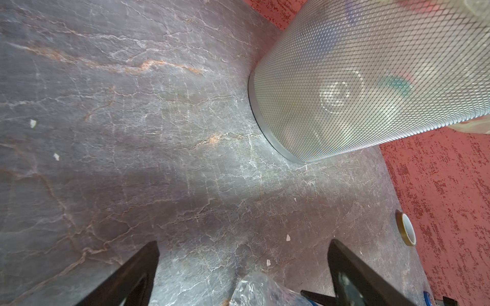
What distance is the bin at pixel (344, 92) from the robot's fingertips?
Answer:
19.6 centimetres
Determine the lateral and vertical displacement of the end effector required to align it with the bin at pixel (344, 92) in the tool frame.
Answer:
right: 12.0 centimetres; up: 5.5 centimetres
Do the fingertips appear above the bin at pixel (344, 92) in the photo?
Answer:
no
